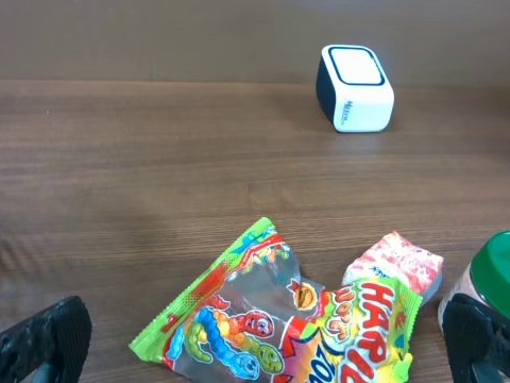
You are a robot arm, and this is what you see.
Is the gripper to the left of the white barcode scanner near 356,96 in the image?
Yes

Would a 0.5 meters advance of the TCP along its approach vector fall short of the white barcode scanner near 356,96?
No

